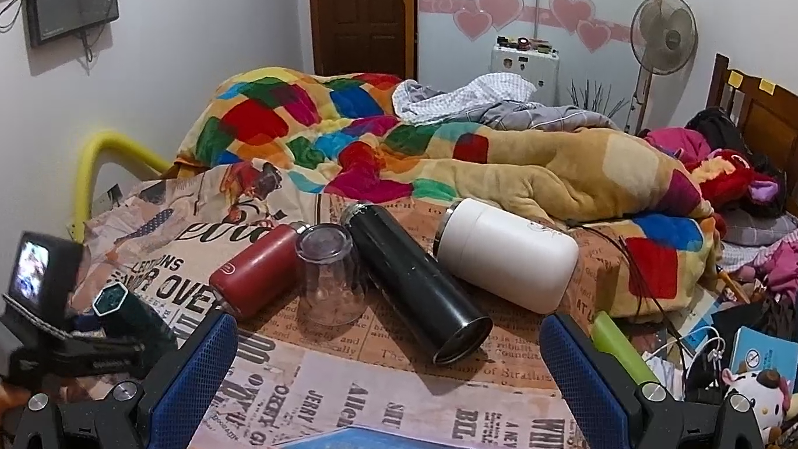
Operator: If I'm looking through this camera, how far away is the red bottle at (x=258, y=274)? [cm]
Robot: 34 cm
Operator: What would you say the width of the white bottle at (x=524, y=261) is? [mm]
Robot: 79 mm
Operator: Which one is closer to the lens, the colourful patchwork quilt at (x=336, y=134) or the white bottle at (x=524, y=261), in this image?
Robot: the white bottle
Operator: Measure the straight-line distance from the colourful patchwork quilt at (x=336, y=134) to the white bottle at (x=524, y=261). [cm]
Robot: 72 cm
